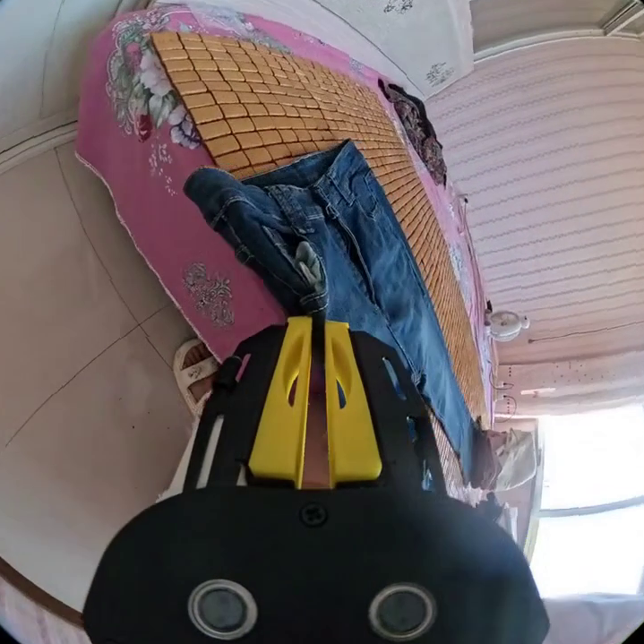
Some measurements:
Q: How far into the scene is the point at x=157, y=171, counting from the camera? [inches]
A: 11.6 inches.
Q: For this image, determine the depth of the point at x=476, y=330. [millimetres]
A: 1373 millimetres.
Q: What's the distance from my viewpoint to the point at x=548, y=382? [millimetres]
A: 2144 millimetres.
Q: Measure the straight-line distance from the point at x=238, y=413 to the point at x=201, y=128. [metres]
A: 0.349 metres.
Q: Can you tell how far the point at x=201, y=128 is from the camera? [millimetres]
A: 245 millimetres.
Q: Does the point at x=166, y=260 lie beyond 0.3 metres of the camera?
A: Yes.
